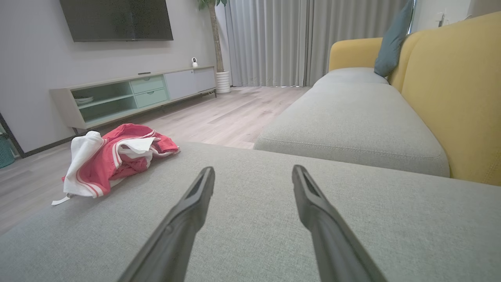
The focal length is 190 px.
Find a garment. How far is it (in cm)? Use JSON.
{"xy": [114, 156], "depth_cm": 38.5}
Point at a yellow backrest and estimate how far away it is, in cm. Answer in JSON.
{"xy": [451, 90], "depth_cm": 56.6}
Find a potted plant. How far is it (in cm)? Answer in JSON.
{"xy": [223, 76], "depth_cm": 337.9}
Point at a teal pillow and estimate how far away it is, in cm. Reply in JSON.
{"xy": [386, 61], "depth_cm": 145.4}
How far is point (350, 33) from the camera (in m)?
2.97
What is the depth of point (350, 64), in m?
2.35
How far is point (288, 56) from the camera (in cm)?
350.0
